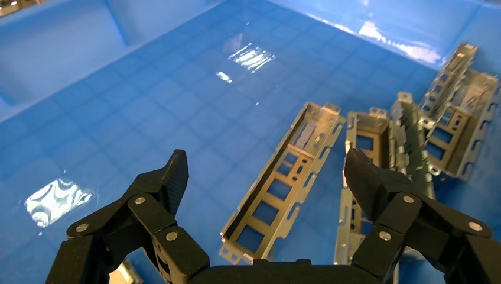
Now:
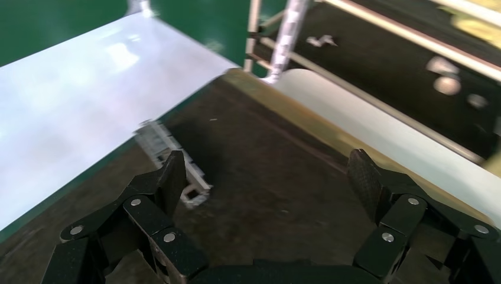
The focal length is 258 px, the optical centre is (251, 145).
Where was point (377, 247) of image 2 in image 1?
on the gripper
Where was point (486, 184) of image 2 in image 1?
out of view
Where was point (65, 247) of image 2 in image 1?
on the gripper
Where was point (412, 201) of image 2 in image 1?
on the gripper
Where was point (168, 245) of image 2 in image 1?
on the gripper
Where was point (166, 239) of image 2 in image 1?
on the gripper
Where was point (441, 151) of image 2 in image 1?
out of view
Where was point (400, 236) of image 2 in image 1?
on the gripper
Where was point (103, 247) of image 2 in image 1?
on the gripper
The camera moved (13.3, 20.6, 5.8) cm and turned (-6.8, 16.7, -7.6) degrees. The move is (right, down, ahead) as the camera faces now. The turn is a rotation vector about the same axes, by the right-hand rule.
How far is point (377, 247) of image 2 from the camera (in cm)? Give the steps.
Match in image 1: it moves with the camera, so can't triangulate
Depth ≈ 7.9 cm
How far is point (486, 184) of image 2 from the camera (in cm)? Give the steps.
Match in image 1: out of view, so can't triangulate
Depth ≈ 36.9 cm
